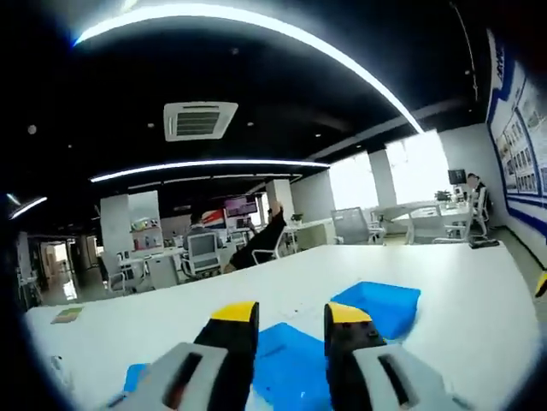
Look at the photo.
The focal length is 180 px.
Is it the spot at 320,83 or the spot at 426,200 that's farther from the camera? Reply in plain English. The spot at 426,200 lies farther out.
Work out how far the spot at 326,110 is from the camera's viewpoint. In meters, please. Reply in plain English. Around 2.45 meters.
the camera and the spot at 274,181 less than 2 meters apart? Nope
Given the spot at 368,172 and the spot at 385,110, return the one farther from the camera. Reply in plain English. The spot at 368,172 is the farther one.
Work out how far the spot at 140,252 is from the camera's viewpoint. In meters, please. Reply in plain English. Roughly 2.65 meters.
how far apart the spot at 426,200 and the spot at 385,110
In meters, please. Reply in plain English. ~2.36 meters
